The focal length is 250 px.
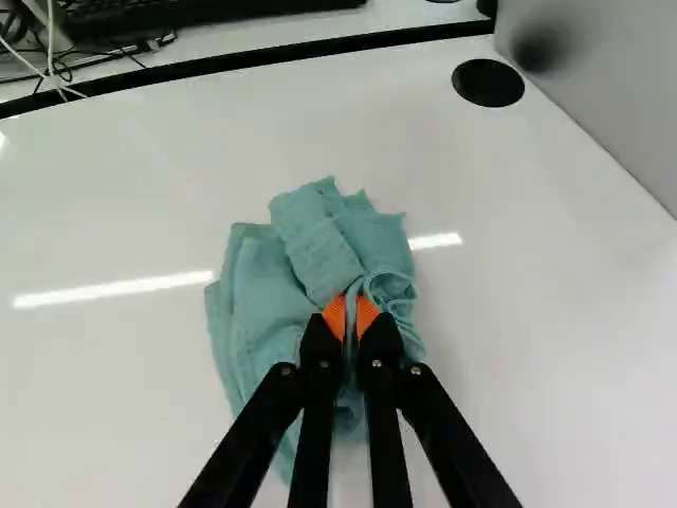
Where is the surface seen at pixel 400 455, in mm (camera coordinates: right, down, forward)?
(18, 68, 88)

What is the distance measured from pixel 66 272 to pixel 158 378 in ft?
0.498

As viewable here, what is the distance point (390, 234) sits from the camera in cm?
20.2

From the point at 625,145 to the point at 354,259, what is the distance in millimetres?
308

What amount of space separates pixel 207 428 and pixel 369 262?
171 mm

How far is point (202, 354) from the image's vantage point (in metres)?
0.206

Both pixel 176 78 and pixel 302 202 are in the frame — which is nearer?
pixel 302 202

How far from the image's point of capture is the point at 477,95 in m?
0.306

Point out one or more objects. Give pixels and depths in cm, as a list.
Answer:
- keyboard [202,14]: 34.7 cm
- towel [318,243]: 18.8 cm

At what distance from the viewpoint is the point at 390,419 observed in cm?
10.1

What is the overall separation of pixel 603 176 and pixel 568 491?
29.2 centimetres

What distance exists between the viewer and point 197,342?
20.9 centimetres

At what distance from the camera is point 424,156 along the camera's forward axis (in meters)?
0.277

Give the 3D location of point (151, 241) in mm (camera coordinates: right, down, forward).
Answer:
(-194, -21, 247)

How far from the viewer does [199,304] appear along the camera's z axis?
22.2cm

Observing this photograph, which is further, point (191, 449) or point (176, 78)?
point (176, 78)

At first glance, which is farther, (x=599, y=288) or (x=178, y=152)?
(x=178, y=152)

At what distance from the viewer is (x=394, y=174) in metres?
0.269
